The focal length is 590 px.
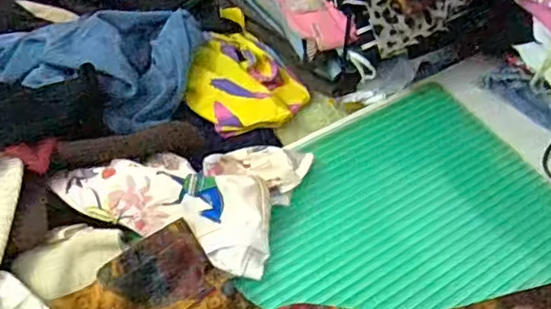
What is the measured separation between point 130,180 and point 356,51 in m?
0.31

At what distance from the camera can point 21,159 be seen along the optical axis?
0.54 metres

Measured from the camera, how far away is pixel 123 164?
0.60 m

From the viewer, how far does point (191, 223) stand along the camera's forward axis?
58.5 centimetres

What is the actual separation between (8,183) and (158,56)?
0.820ft

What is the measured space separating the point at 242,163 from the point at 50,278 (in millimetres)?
227

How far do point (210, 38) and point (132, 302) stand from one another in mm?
392

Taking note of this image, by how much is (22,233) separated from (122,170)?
10.5 cm

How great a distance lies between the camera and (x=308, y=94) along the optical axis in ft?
2.50

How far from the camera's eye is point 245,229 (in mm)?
588

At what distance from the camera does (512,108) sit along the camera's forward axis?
0.75 metres

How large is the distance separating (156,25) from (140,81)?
0.275 feet

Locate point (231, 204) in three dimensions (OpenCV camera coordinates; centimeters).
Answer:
(-4.3, 4.8, 59.6)

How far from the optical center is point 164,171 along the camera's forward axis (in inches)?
23.66

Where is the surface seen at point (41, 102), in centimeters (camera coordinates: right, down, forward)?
(-24.8, -5.7, 63.2)

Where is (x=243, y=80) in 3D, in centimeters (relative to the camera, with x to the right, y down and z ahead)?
(-4.1, -9.8, 76.5)

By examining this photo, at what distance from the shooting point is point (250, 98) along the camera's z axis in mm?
737

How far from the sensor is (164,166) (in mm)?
625
